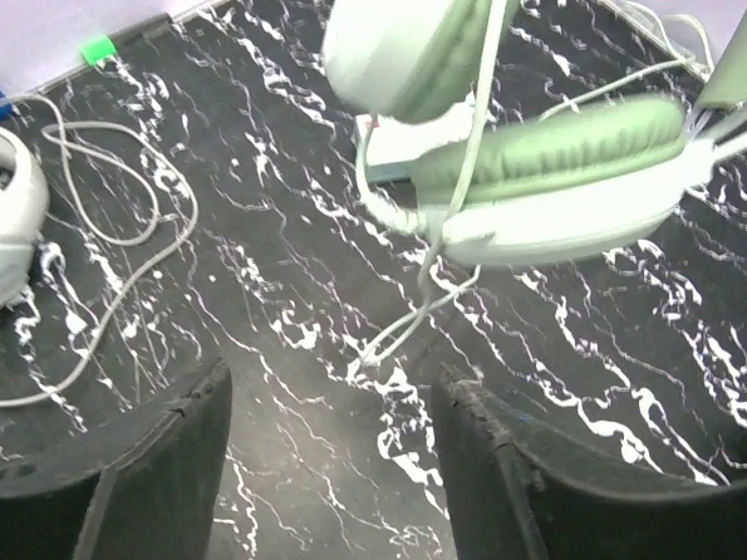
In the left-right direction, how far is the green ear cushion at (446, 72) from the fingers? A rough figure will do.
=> Right 37 mm.
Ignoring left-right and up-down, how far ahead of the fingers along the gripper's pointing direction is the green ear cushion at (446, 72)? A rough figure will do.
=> 88 mm.
